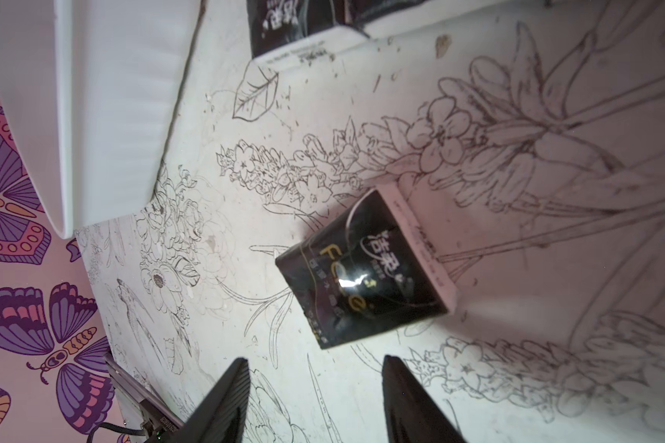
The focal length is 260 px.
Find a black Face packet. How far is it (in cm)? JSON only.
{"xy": [369, 282], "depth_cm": 9.5}
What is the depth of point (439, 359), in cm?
11.1
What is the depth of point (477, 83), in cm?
8.3
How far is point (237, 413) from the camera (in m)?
0.083
